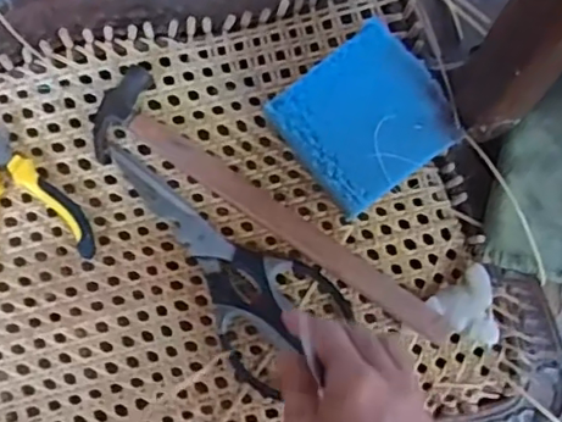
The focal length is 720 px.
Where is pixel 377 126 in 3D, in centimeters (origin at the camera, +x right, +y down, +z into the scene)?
(5.9, -5.2, 43.8)

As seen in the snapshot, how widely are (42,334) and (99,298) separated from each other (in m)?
0.043

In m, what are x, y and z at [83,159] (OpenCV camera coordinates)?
(-0.131, -0.034, 0.478)

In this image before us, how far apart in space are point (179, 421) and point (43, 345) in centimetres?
10.1

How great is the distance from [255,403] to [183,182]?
0.506ft

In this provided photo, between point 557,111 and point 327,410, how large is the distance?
0.784 feet

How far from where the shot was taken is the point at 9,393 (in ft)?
1.519

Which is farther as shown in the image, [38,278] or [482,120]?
[38,278]

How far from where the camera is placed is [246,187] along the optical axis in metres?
0.482

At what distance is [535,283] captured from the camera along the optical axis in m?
0.489

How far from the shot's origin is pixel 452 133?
44.4 cm

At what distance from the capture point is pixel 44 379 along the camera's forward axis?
0.466 m

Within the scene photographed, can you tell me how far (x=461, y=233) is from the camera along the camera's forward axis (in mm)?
488

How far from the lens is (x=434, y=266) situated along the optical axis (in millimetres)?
488

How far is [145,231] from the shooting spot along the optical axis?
0.477m

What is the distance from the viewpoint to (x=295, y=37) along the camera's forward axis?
0.489 meters

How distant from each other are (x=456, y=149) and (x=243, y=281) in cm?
16.8

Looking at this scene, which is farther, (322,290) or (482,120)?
(322,290)

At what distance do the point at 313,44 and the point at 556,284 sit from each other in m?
0.247

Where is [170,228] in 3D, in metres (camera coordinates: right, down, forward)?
(-0.074, 0.012, 0.477)
